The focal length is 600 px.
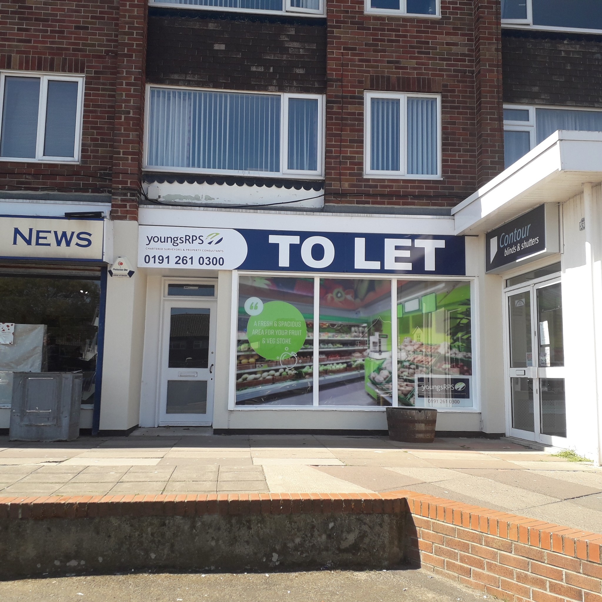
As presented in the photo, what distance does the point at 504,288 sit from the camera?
1003 cm

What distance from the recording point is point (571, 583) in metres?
3.82

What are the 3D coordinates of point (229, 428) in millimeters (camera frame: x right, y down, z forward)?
(-1147, 2047, 9602)

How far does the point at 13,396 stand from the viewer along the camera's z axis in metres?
8.87

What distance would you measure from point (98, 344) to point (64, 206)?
233 centimetres

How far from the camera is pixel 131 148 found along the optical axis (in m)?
9.74

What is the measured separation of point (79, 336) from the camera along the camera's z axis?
9898mm

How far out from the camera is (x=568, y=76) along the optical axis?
36.2 ft

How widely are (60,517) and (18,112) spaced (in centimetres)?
786

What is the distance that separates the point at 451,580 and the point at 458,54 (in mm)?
9152

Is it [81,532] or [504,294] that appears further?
[504,294]

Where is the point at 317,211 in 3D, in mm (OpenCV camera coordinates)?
(285, -1508, 10094)

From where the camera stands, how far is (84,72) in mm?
10188

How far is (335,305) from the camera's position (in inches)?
400

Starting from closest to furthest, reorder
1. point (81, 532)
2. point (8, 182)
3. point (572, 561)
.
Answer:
point (572, 561)
point (81, 532)
point (8, 182)

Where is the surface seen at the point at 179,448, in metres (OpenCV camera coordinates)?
(-1.66, 2.01, 8.15)

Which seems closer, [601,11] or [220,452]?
[220,452]

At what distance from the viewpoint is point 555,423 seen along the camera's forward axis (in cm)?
847

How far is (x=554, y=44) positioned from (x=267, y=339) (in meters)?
7.60

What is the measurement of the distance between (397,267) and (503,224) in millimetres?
1793

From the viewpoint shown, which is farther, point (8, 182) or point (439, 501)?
point (8, 182)

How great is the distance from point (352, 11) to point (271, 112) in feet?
7.50

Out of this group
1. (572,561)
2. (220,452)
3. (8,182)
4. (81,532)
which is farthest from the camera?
(8,182)
